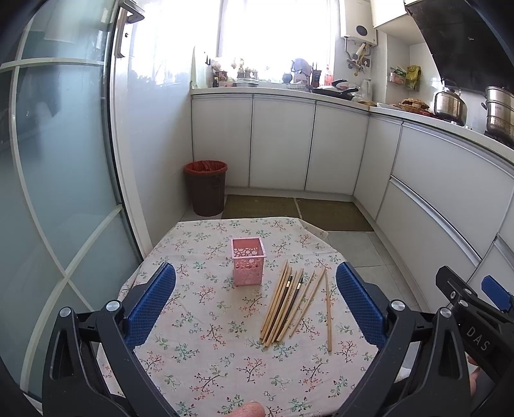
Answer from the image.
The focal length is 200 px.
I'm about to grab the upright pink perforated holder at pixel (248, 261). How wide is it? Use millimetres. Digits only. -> 68
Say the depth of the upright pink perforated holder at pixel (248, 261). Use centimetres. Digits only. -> 42.8
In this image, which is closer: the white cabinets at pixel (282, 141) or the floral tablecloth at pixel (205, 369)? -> floral tablecloth
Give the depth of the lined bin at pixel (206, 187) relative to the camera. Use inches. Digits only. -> 43.6
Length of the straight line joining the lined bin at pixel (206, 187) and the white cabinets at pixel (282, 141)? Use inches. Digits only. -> 22.4
